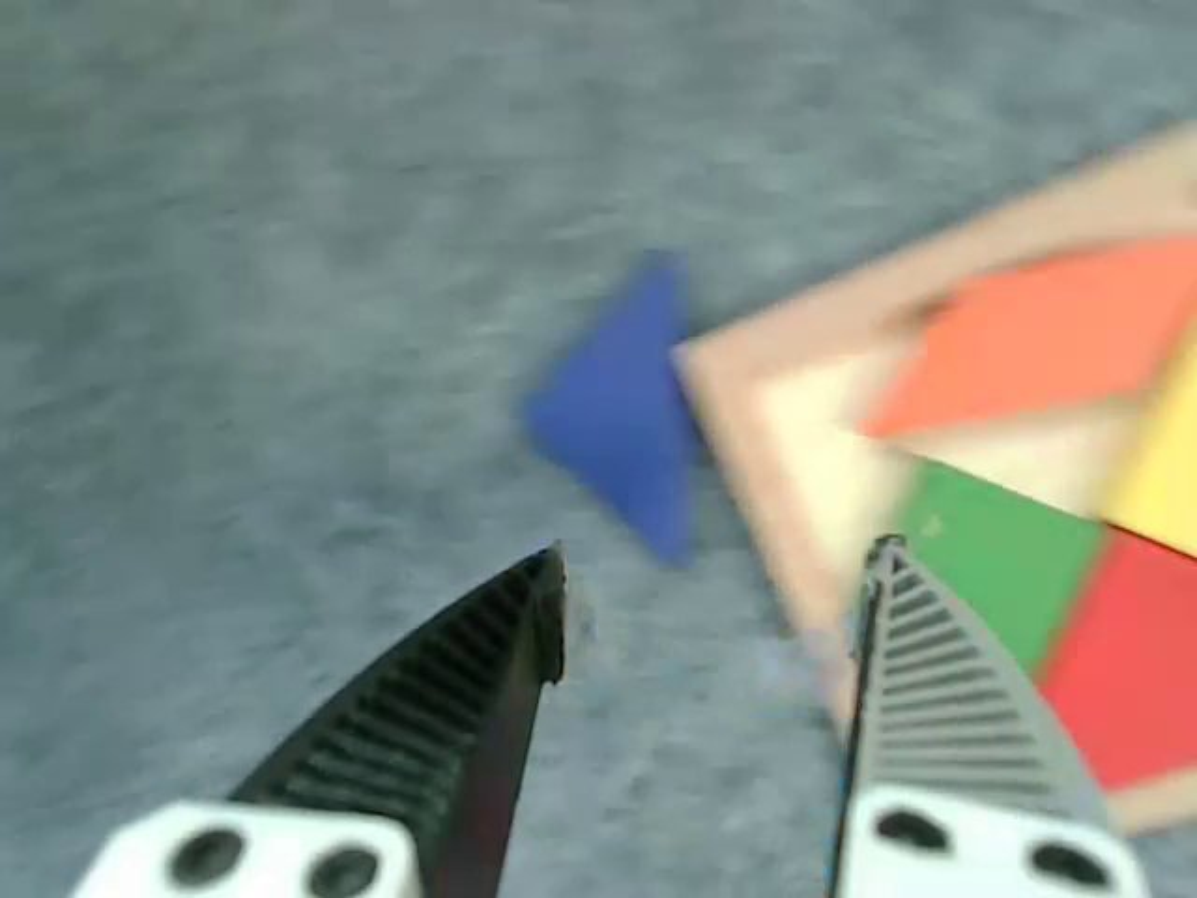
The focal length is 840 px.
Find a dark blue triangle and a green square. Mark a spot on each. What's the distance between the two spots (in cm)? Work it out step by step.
Dark blue triangle: pixel (608, 416), depth ≈ 17.2 cm
Green square: pixel (1016, 556), depth ≈ 16.3 cm
Offset across the image ≈ 8.3 cm
Depth offset = 17.2 - 16.3 = 0.9 cm
Straight-line distance = √(offset across the image² + depth offset²) = √(8.3² + 0.9²) = 8.3 cm
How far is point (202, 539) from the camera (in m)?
0.198
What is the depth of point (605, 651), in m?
0.187
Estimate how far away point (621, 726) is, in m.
0.188
